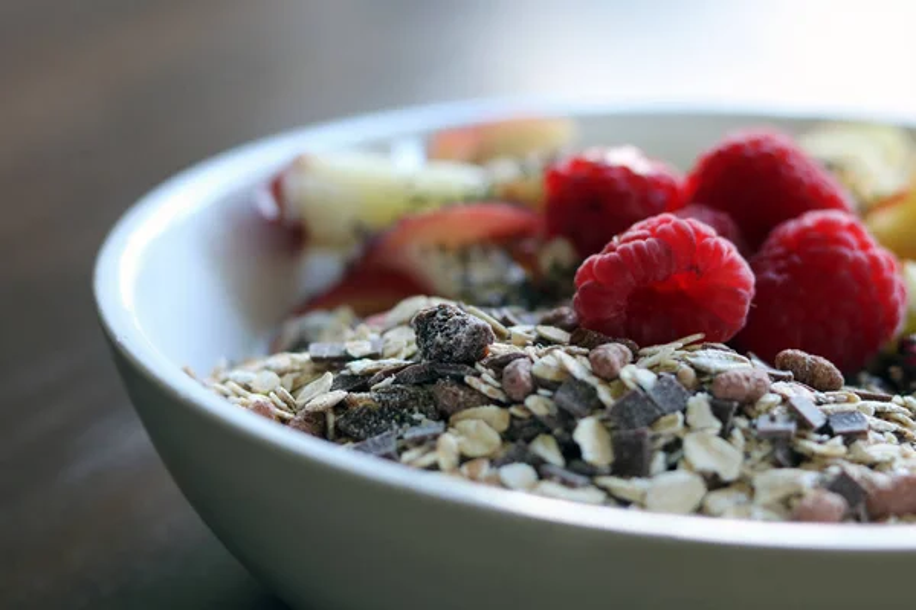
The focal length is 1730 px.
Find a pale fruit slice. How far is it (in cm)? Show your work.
Pixel: (365, 192)
Edges: (261, 205), (487, 180)
Apparent span = sqrt((487 - 261)**2 + (205 - 180)**2) = 227 px
Actual span ~ 3.5 cm
Distance = focal length * actual span / apparent span = 1730 * 3.5 / 227 = 26.7 cm
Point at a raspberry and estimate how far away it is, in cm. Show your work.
Pixel: (664, 284)
Edges: (576, 288), (753, 279)
Apparent span = sqrt((753 - 576)**2 + (288 - 279)**2) = 177 px
Actual span ~ 2.1 cm
Distance = focal length * actual span / apparent span = 1730 * 2.1 / 177 = 20.5 cm
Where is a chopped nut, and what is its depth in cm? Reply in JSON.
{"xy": [809, 369], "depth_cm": 19.7}
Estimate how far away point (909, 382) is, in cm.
22.4
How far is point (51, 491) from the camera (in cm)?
23.1
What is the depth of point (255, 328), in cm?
25.9
